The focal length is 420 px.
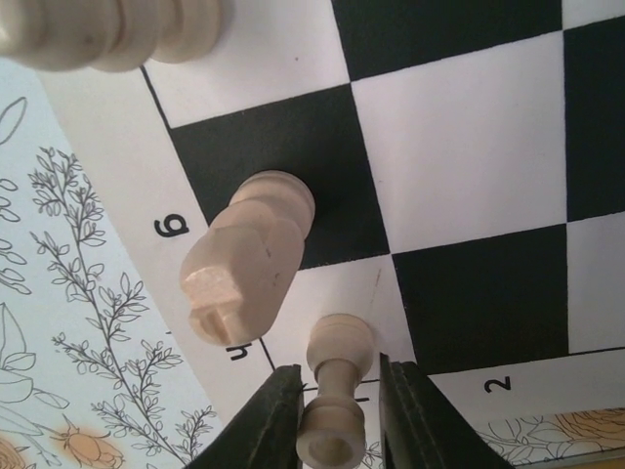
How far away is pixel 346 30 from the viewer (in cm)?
7.2

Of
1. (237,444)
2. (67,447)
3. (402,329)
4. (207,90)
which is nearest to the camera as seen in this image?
(237,444)

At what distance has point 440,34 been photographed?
0.071 m

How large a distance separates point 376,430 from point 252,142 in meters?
0.088

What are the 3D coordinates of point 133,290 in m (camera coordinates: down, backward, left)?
(0.014, -0.107, 0.044)

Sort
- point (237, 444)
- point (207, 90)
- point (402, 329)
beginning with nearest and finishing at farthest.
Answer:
point (237, 444)
point (207, 90)
point (402, 329)

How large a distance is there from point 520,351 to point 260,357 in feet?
0.215

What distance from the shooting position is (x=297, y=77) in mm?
77

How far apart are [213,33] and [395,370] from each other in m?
0.073

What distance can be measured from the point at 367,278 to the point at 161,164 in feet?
0.165

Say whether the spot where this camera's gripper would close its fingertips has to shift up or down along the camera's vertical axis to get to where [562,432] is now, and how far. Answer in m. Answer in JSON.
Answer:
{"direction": "down", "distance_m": 0.021}

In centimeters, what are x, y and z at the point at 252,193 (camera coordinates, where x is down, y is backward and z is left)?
(-0.8, -8.0, 1.1)

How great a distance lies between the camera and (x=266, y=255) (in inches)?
2.56

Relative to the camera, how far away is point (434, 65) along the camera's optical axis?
2.88 inches

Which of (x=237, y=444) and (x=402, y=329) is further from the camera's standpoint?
(x=402, y=329)

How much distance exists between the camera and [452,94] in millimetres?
75

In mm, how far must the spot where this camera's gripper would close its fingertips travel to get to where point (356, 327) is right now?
14

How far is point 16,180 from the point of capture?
0.096 meters

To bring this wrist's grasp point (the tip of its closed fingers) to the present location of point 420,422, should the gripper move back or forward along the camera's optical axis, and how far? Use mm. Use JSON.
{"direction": "back", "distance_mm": 30}

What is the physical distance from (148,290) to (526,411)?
0.103 m

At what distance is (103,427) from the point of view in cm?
13.4

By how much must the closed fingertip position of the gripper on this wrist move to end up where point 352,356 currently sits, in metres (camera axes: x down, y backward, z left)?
(-0.007, 0.001, 0.000)

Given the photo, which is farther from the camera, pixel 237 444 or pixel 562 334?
pixel 562 334

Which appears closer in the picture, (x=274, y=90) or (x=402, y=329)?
(x=274, y=90)

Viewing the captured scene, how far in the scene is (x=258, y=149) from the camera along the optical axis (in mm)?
85

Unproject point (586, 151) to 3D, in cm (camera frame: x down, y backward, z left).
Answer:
(-1.6, -7.6, -5.2)

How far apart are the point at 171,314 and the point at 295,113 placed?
0.192ft
